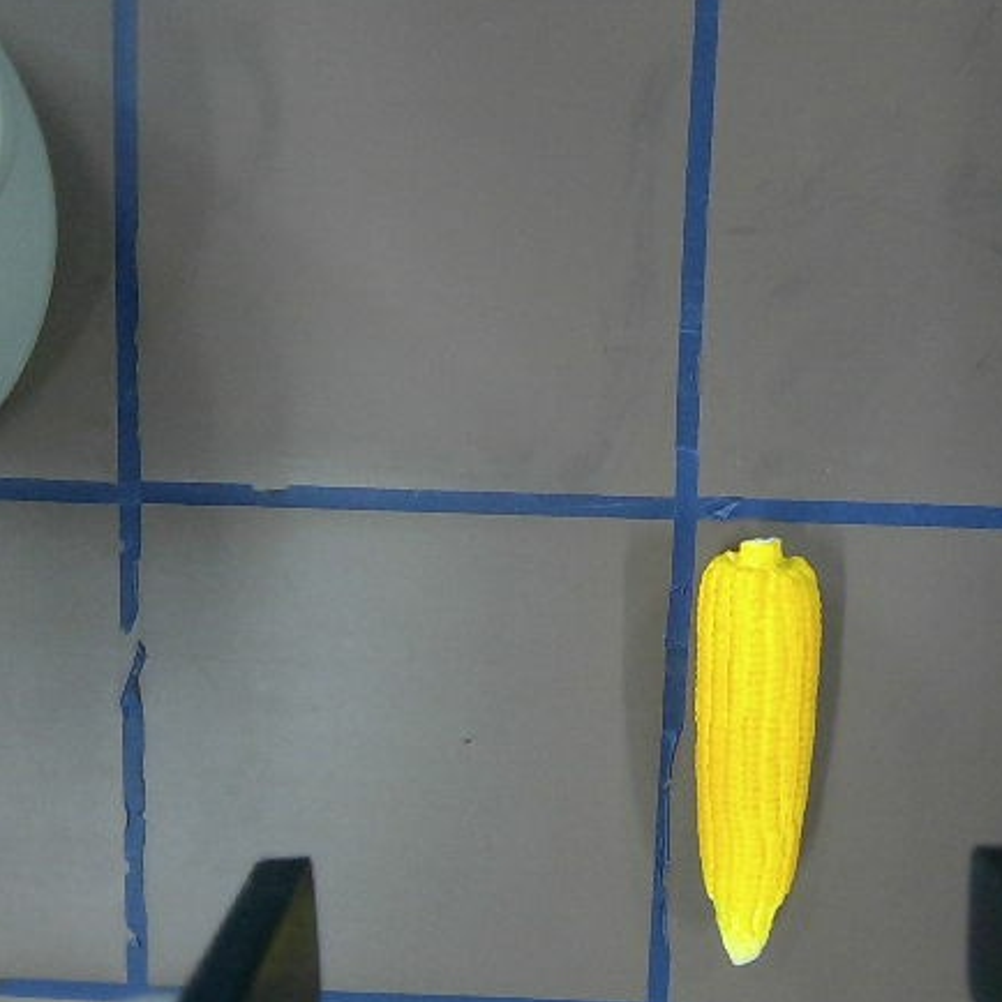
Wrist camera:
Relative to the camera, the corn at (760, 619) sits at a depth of 43 cm.
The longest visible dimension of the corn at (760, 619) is 18 cm.
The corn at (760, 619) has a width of 5 cm.
